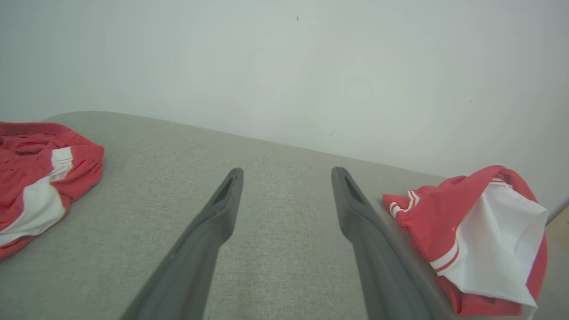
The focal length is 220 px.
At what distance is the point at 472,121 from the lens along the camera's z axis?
0.685 metres

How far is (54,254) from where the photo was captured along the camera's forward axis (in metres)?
0.173

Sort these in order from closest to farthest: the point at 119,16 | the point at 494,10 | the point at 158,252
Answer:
1. the point at 158,252
2. the point at 119,16
3. the point at 494,10

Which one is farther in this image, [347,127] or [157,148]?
[347,127]

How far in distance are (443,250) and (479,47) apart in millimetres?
666

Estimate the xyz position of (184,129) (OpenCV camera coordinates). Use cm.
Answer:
(-19.2, -6.0, 42.3)

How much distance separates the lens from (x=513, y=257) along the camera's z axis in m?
0.196

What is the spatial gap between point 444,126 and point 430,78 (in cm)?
17.1

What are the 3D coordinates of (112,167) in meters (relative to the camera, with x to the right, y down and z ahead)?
(-0.223, 0.009, 0.278)

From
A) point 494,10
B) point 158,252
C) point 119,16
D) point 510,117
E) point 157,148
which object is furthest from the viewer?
point 510,117

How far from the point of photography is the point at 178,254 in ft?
0.206

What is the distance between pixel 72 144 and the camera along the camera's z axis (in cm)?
26.9

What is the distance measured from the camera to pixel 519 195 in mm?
226

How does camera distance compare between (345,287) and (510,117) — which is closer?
(345,287)

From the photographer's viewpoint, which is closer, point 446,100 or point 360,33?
point 360,33

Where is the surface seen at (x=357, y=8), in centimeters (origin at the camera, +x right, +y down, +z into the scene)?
(17.3, -36.1, 51.9)

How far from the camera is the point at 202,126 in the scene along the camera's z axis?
2.005 feet

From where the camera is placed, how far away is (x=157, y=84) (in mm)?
549

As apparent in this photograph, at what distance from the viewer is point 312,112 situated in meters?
0.627

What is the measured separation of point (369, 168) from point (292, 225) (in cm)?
29.5

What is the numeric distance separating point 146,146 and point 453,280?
1.426 ft

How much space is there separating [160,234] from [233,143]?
22.6 centimetres

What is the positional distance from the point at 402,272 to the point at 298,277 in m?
0.178
